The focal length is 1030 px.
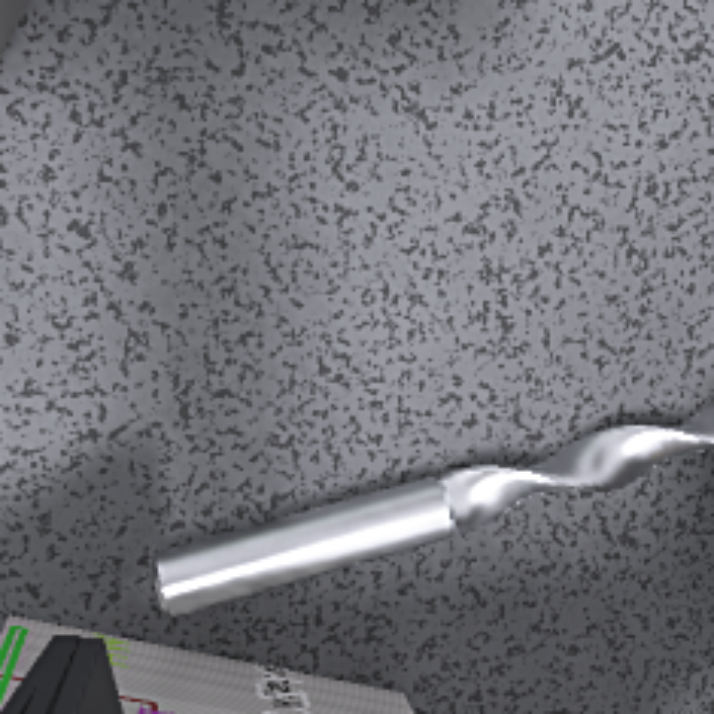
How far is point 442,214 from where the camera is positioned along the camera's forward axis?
15.7 centimetres

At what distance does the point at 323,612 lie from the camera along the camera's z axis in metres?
0.160

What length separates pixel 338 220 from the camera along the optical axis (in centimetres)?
15.4

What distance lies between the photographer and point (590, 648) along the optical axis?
16.9cm

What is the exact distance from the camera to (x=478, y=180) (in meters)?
0.157

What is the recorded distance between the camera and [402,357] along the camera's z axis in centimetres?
15.8

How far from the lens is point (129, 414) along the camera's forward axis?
15.2cm

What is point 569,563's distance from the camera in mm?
166
